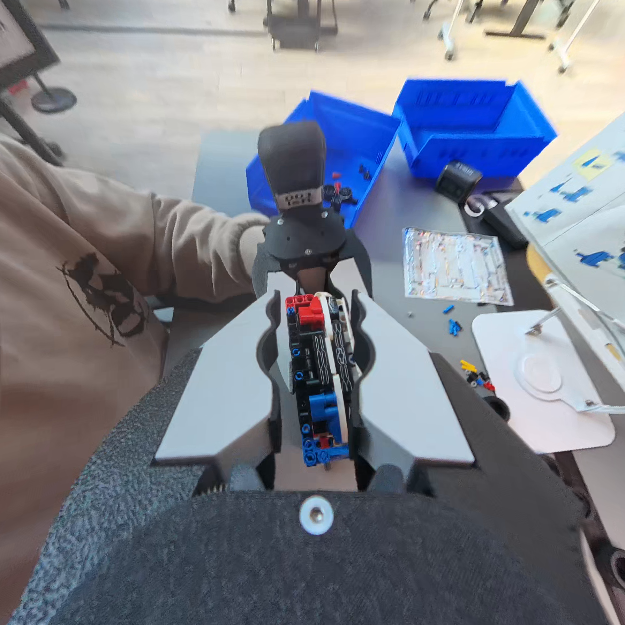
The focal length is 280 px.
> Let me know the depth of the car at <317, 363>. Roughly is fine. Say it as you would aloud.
Eighteen centimetres
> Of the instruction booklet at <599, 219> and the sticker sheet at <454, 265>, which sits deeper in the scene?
The sticker sheet
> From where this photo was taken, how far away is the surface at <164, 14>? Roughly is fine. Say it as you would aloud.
Two hundred forty-three centimetres
